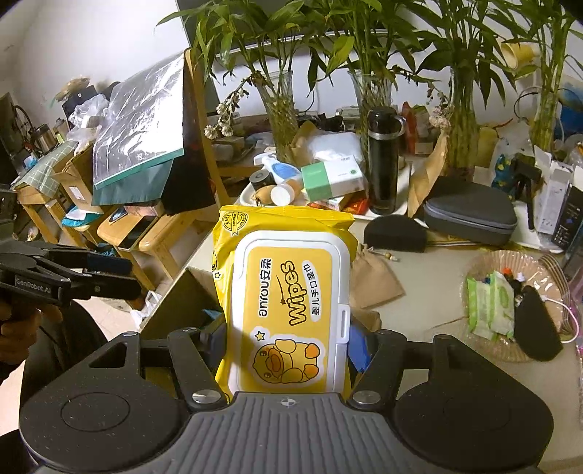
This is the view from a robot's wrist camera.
Question: How far into the scene is the grey case located at <470, 215>, counting from the camera?
Answer: Approximately 17.3 inches.

Question: What depth would a depth sensor at the camera report for the yellow wipes pack located at <288, 299>?
Answer: Approximately 4.8 inches.

Question: From the camera, how far is the black bottle located at <383, 160>?
Answer: Approximately 19.9 inches.

